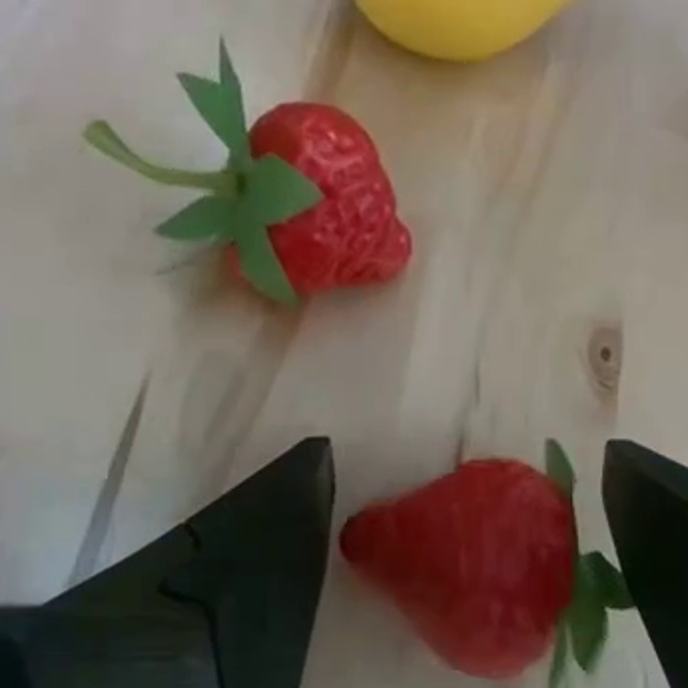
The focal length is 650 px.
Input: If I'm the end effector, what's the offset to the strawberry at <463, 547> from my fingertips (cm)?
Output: Left: 0.5 centimetres, down: 0.4 centimetres, back: 1.6 centimetres
